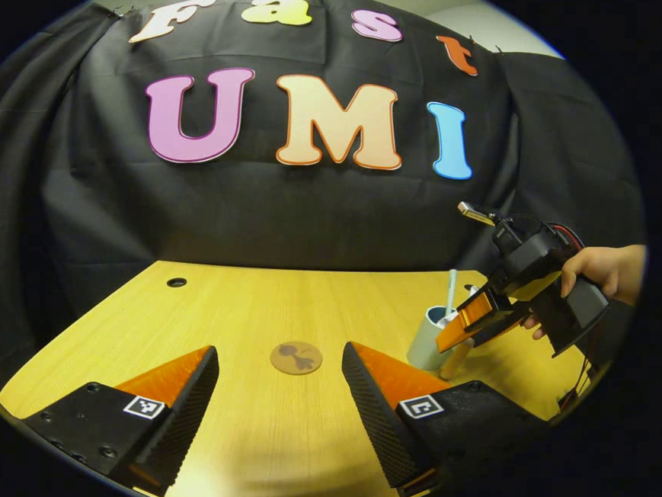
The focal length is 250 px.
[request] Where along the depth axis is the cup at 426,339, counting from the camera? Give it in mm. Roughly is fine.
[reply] 326 millimetres.
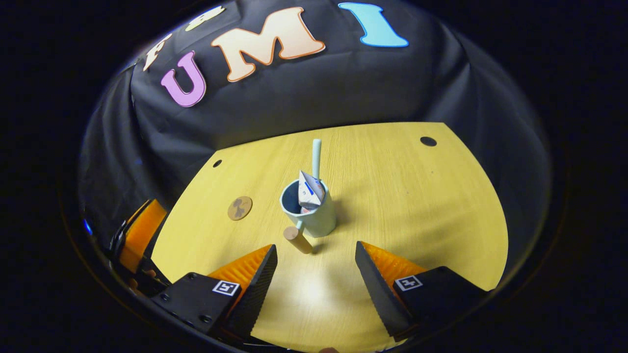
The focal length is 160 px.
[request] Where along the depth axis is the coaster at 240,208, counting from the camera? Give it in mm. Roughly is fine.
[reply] 384 millimetres.
